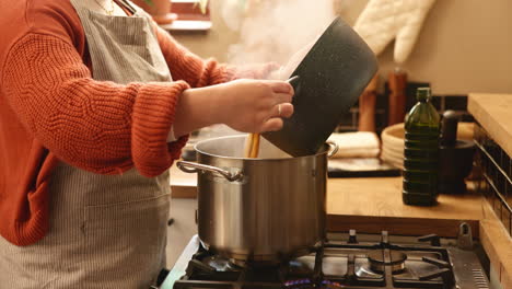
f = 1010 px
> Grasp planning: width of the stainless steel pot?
0.21 metres.
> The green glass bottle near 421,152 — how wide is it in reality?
0.07 metres.
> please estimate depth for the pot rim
1.77 metres.
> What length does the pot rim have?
0.25 metres.
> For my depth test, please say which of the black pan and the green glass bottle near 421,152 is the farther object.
The green glass bottle.
